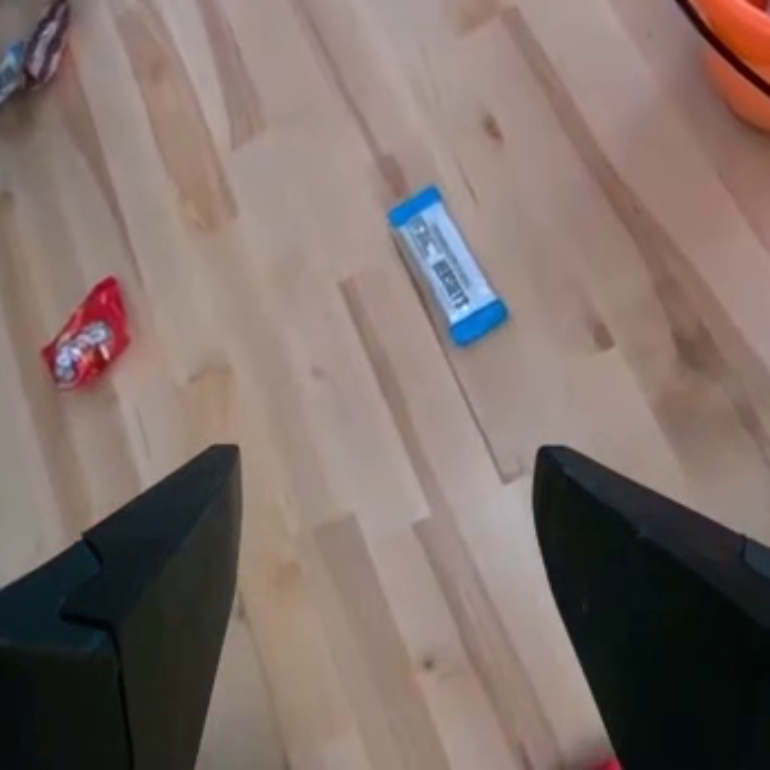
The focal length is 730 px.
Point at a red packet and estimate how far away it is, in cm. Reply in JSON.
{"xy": [85, 347], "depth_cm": 51.3}
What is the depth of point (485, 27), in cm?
46.3
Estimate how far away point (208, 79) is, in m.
0.54
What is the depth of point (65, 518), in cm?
51.5
